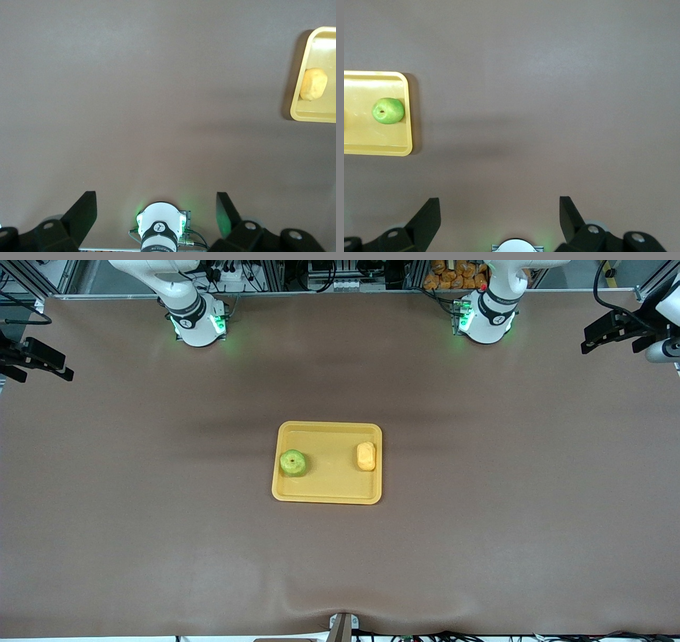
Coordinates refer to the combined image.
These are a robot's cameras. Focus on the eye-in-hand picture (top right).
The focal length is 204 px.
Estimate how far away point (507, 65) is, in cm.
60.1
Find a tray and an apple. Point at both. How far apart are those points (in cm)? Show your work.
Tray: at (375, 150), depth ≈ 64.6 cm
Apple: at (387, 110), depth ≈ 57.0 cm
Offset across the image ≈ 14.7 cm
Depth offset = 64.6 - 57.0 = 7.6 cm
Total distance = √(offset across the image² + depth offset²) = √(14.7² + 7.6²) = 16.5 cm
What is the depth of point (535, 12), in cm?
56.8
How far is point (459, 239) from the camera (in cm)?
73.0
